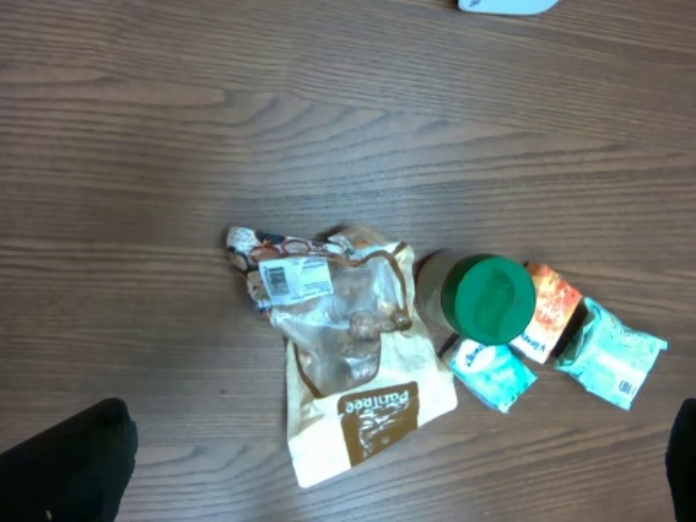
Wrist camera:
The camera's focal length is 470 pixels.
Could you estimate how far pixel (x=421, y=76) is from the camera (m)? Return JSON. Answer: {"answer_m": 0.396}
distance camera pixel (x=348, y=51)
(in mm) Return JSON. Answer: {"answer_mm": 384}
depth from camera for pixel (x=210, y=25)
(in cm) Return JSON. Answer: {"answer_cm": 36.3}
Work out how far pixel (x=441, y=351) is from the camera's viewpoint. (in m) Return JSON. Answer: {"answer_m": 0.423}
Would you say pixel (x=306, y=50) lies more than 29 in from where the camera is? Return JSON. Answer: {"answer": false}
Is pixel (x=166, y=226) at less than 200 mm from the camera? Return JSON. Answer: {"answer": false}
